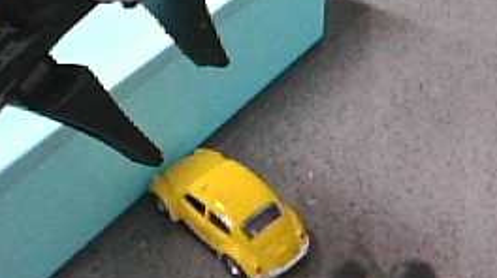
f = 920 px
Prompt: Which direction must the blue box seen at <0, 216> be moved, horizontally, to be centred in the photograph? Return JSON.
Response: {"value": "right"}

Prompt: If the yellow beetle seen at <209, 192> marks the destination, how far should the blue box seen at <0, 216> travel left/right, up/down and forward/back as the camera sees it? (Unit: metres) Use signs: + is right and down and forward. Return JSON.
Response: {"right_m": 0.092, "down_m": -0.004, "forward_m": 0.061}

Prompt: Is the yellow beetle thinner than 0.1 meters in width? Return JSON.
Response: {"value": true}

